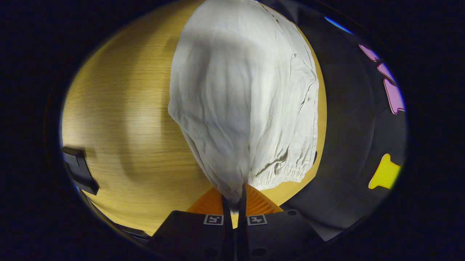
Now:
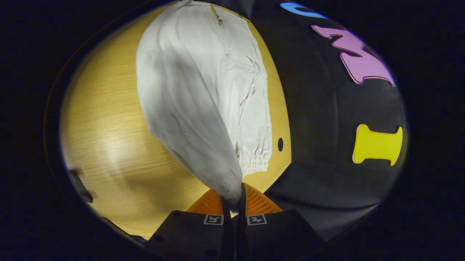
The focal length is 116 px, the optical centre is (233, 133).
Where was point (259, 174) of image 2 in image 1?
[289, 184]
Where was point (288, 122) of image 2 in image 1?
[324, 136]
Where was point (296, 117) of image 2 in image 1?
[333, 133]
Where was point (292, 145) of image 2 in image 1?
[321, 160]
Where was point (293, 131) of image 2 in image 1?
[326, 146]
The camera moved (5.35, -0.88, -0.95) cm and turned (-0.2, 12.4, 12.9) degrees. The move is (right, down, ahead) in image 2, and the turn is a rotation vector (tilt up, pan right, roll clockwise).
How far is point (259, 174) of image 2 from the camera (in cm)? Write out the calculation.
Match in image 1: (289, 184)
Lens distortion: too large to triangulate
Depth by eye ~ 30.3 cm
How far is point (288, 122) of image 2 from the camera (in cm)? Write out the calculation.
Match in image 1: (324, 136)
Lens distortion: too large to triangulate
Depth by eye ~ 48.4 cm
